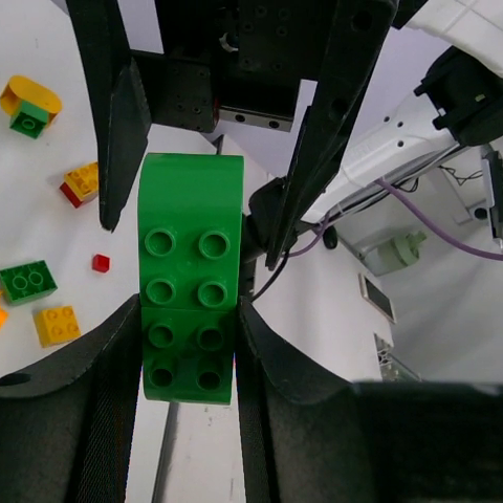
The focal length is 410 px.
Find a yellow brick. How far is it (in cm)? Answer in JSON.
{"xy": [56, 324], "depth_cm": 37.9}
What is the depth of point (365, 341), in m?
0.874
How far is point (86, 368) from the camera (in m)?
0.081
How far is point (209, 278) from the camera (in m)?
0.129
